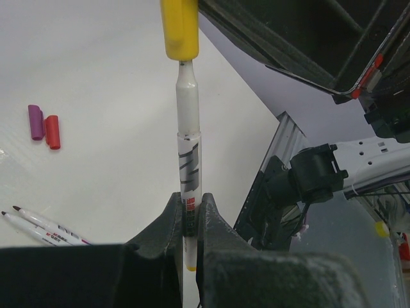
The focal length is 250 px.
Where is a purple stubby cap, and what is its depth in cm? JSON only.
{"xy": [35, 122], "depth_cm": 28.1}
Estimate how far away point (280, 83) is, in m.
0.664
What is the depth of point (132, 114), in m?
0.381
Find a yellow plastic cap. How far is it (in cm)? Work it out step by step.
Position in the image: (178, 29)
Opposite edges: (163, 31), (198, 30)
Size in the image = √((198 - 163)² + (31 - 30)²) = 35 px
Real size ≈ 1.0 cm
Depth = focal length × real size / size in the image = 250 × 1.0 / 35 = 7.1 cm
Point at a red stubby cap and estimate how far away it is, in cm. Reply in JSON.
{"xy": [52, 131], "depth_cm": 28.8}
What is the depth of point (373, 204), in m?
0.839
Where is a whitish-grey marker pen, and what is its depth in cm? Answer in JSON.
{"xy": [189, 160], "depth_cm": 10.7}
